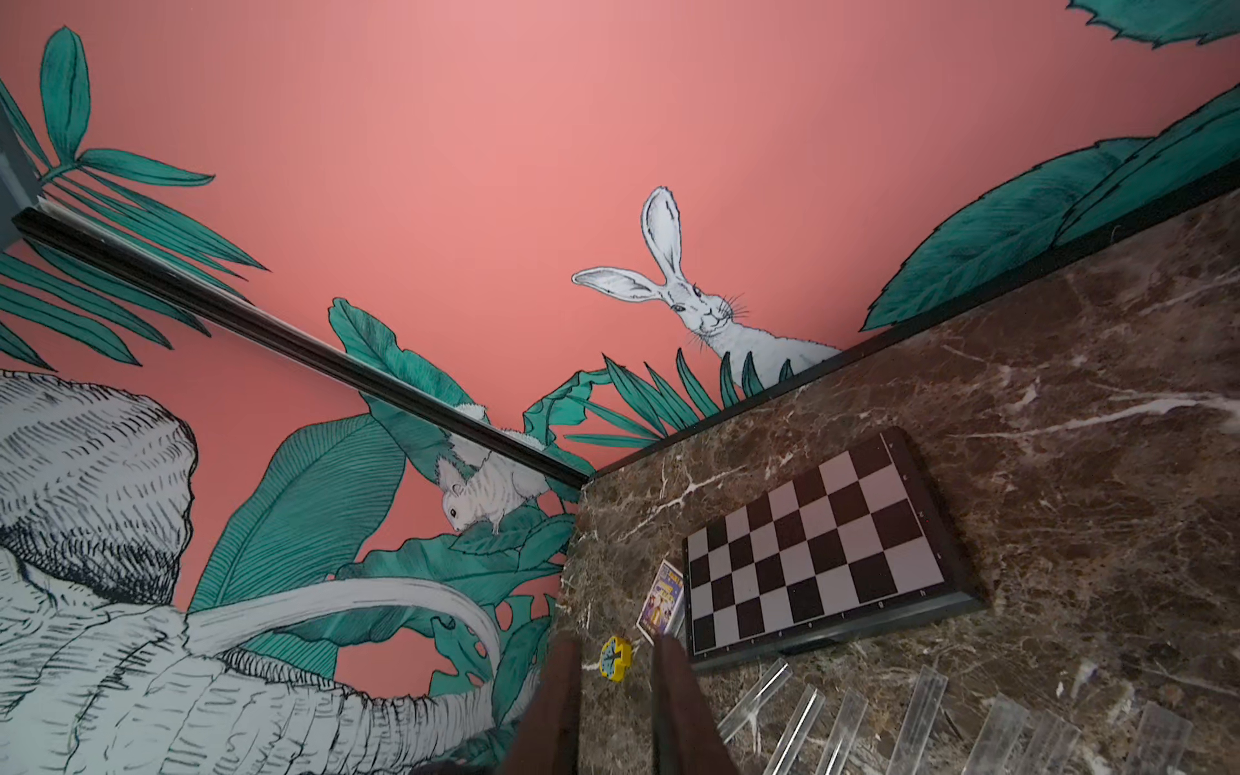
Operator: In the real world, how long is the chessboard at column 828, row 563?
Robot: Approximately 269 mm
